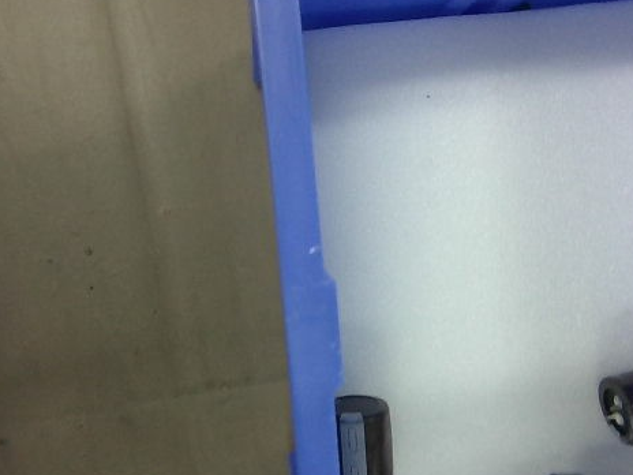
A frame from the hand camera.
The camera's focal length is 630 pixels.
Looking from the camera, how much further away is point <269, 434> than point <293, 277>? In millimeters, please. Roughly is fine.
139

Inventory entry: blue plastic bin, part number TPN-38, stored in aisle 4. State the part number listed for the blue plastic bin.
TPN-38

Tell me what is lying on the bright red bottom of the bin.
The bottom is white, not red; dark cylindrical objects are on it.

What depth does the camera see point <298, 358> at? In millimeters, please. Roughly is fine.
170

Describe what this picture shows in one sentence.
A blue plastic bin with a white bottom sits beside a brown, cardboard-like surface, with dark cylindrical objects partly visible inside the bin near the lower edge of the picture.

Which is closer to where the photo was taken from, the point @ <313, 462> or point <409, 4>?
point @ <313, 462>

